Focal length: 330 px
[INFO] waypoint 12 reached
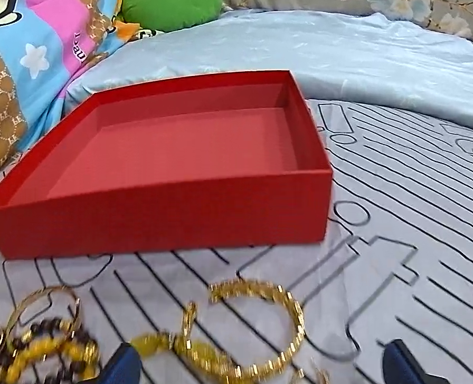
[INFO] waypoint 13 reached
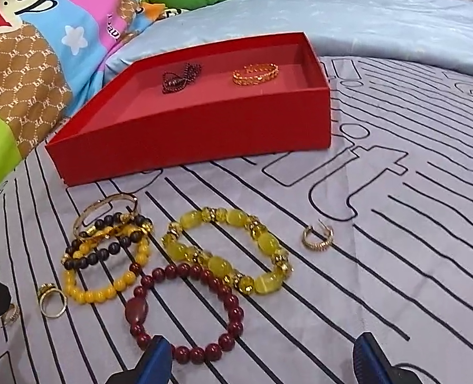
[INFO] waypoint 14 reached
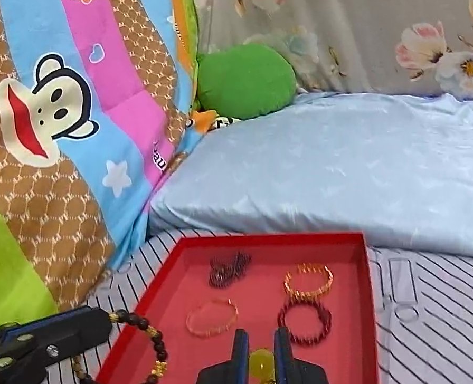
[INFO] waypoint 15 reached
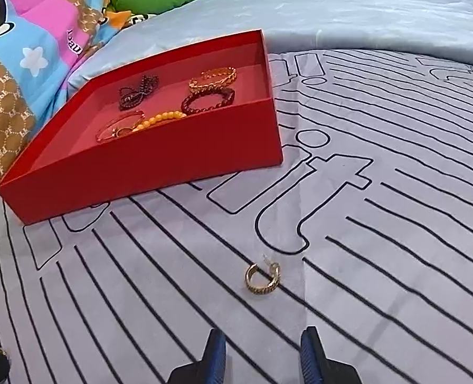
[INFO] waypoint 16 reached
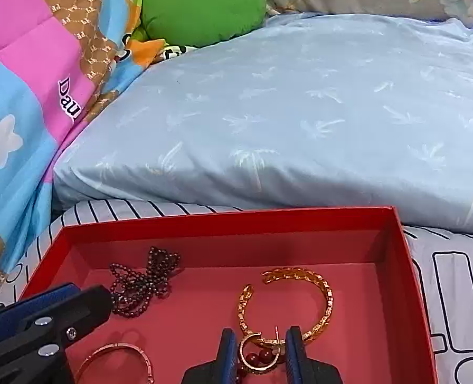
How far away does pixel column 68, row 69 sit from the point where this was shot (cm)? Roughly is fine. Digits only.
41
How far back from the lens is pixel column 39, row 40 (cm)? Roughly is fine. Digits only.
38
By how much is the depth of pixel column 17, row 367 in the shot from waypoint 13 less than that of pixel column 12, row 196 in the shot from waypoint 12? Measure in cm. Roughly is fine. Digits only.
8
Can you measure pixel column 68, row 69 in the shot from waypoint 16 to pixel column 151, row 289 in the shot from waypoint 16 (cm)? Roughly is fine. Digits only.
37
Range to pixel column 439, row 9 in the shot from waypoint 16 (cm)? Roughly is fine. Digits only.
69
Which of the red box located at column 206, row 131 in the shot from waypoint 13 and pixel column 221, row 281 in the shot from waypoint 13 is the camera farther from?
red box located at column 206, row 131 in the shot from waypoint 13
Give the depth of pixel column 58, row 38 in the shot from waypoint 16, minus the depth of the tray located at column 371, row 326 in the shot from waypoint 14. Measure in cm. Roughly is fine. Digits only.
15
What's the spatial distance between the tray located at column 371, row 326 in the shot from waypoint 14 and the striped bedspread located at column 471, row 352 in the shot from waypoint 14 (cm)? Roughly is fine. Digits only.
12
